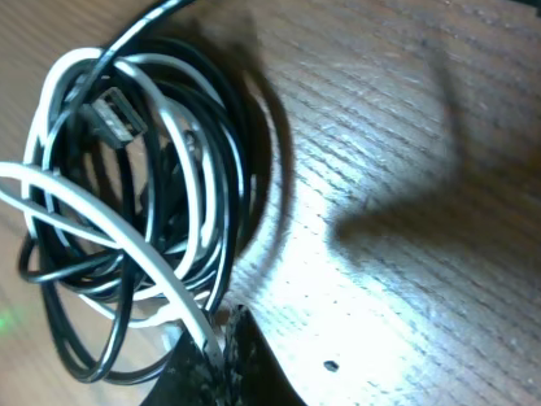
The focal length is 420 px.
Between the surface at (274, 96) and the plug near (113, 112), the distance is 4 cm.
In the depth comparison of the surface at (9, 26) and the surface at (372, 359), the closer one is the surface at (372, 359).
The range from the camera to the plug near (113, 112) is 11 cm.
